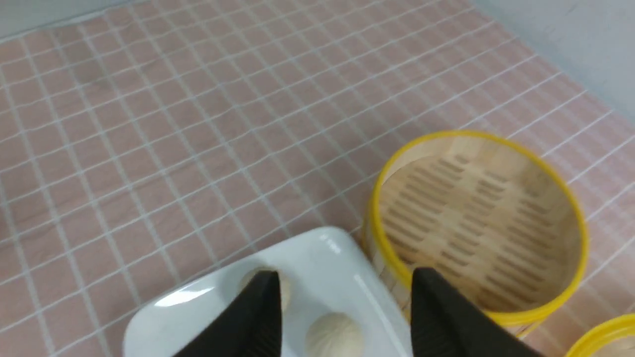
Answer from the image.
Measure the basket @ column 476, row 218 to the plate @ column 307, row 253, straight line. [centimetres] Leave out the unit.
20.0
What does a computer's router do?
Directs data between networks.
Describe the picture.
Dark gripper fingers reach over a white tray holding two small pale items, beside round yellow-rimmed containers on a brown checked cloth.
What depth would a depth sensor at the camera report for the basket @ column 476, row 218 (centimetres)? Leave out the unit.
52.4
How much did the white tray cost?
Can't tell from the photo.
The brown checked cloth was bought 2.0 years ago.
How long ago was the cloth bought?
The cloth was bought 2.0 years ago.
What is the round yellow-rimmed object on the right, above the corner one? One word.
Basket
